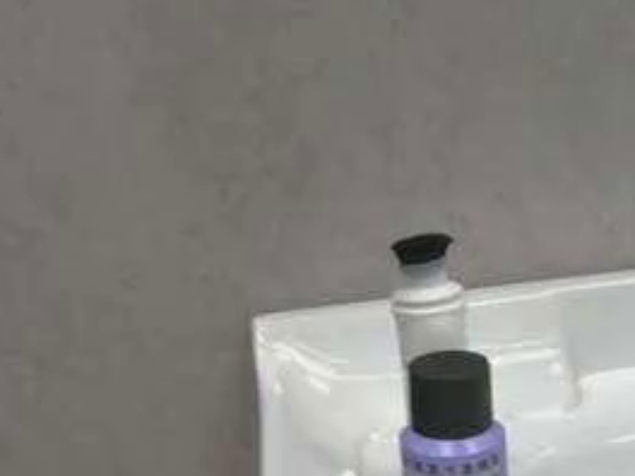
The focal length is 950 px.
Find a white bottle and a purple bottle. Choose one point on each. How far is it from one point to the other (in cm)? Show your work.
White bottle: pixel (431, 301), depth ≈ 48.4 cm
Purple bottle: pixel (450, 445), depth ≈ 38.0 cm
Offset in the image plane ≈ 6.2 cm
Depth offset = 48.4 − 38.0 = 10.4 cm
Distance = √(offset in the image plane² + depth offset²) = √(6.2² + 10.4²) = 12.1 cm
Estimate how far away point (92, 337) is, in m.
0.65
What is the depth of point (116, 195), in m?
0.62
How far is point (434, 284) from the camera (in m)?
0.49
